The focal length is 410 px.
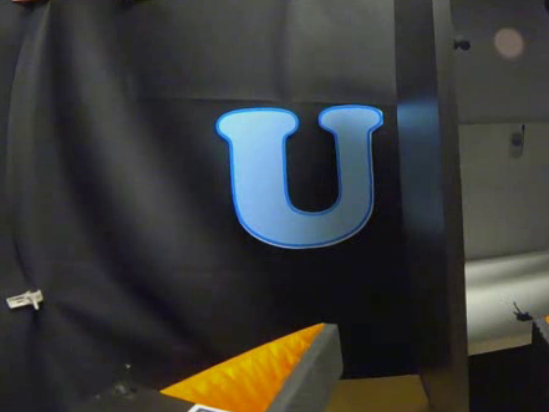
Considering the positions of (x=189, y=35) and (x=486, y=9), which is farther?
(x=189, y=35)

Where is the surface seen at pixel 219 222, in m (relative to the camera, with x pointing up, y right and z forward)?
(-0.038, -0.110, 0.790)

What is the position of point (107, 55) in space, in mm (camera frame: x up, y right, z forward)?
(326, -386, 755)

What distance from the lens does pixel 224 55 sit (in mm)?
744

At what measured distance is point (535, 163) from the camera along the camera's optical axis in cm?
52.1

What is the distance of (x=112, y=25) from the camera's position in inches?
29.34

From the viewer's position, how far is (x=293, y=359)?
0.455 feet

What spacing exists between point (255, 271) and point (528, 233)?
51.7 cm

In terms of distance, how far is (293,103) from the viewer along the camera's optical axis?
2.450 ft

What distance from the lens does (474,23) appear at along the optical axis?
1.673ft

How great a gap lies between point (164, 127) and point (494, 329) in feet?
2.246

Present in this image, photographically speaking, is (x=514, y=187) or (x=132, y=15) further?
(x=132, y=15)

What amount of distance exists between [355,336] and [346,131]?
0.487m

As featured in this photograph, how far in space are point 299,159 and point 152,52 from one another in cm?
39.8

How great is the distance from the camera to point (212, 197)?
0.784 metres

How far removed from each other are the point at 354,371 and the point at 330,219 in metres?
0.401

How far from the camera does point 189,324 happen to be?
2.745 ft

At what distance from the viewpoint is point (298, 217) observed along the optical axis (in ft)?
2.547

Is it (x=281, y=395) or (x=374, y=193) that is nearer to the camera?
(x=281, y=395)

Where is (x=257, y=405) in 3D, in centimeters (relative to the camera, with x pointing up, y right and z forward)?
(-6.7, -1.1, 10.8)

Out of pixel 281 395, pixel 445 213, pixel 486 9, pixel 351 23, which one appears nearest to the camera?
pixel 281 395

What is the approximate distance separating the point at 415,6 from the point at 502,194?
379 mm

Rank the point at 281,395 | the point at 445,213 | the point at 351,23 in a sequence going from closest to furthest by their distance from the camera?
the point at 281,395
the point at 445,213
the point at 351,23
